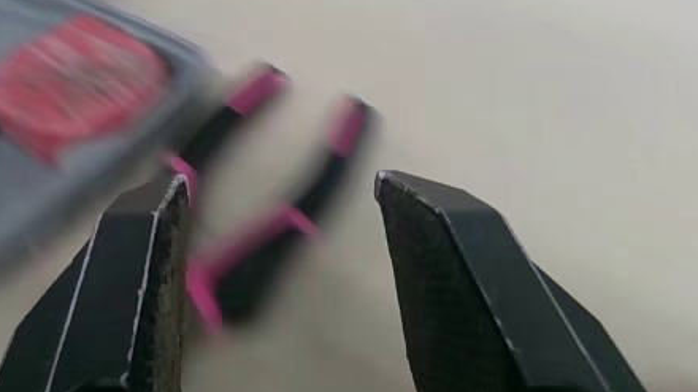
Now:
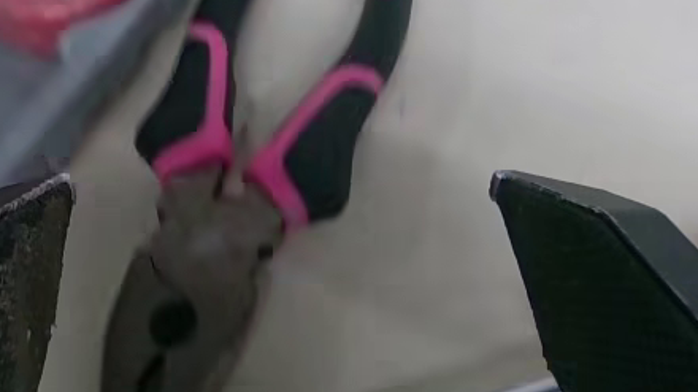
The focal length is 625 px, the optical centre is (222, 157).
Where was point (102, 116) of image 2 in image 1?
[82, 217]
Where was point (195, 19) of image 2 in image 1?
[172, 153]
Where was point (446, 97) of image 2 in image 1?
[364, 247]
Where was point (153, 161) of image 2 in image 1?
moved
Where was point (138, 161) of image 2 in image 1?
hidden
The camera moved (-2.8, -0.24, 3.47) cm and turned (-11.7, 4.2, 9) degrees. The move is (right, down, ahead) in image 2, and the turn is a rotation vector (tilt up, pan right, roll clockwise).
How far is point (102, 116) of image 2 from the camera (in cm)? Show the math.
In image 1: (82, 217)
Lens distortion: small
With the camera's turn undone = (82, 217) rotated by (11.7, -4.2, -9) degrees = (35, 115)
Disparity in x = 35 − 102 = -67 px
Pixels from centre = 35 − 222 = -187 px
Depth = (focal length × move right − pixels from centre × move ahead) ÷ disparity = (625 × (-2.8) − (-187) × 3.47) ÷ (-67) = (-1750 − (-648.89)) ÷ (-67) = -1101.11 ÷ (-67) = 16.4 cm
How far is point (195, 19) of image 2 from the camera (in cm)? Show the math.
In image 1: (172, 153)
Lens distortion: small
With the camera's turn undone = (172, 153) rotated by (11.7, -4.2, -9) degrees = (114, 35)
Disparity in x = 114 − 195 = -81 px
Pixels from centre = 114 − 222 = -108 px
Depth = (focal length × move right − pixels from centre × move ahead) ÷ disparity = (625 × (-2.8) − (-108) × 3.47) ÷ (-81) = (-1750 − (-374.76)) ÷ (-81) = -1375.24 ÷ (-81) = 17.0 cm
